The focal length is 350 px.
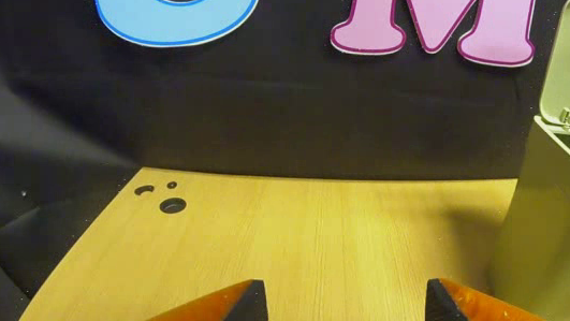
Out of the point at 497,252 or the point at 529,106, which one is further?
the point at 529,106

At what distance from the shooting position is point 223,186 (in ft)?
2.31

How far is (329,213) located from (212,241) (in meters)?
0.21

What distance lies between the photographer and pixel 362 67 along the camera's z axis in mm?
506

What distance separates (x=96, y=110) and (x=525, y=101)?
817mm

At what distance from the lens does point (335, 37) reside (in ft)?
1.55

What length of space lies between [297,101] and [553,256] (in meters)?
0.45

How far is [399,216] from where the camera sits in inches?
23.16

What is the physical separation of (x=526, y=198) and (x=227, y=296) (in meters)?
0.38

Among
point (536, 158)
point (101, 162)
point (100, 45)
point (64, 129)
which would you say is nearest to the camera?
point (536, 158)

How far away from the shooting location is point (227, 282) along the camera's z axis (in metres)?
0.47

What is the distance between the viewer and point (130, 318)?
1.285 ft

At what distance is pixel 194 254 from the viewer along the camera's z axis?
0.52m

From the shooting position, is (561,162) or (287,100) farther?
(287,100)

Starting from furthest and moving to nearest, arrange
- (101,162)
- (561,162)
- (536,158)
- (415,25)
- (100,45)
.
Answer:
(101,162) > (100,45) > (415,25) > (536,158) > (561,162)

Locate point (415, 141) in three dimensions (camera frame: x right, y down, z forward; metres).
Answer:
(0.238, -0.038, 0.592)

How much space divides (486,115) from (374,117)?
0.21 meters

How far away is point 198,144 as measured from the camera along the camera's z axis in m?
0.65

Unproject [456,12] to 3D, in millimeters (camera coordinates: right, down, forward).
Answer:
(247, -248, 416)

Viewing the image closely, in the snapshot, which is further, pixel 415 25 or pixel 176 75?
pixel 176 75

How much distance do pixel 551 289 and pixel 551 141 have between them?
0.19m

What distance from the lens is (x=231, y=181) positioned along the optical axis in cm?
71.7

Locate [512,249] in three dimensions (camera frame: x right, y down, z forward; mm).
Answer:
(288, 140, 362)
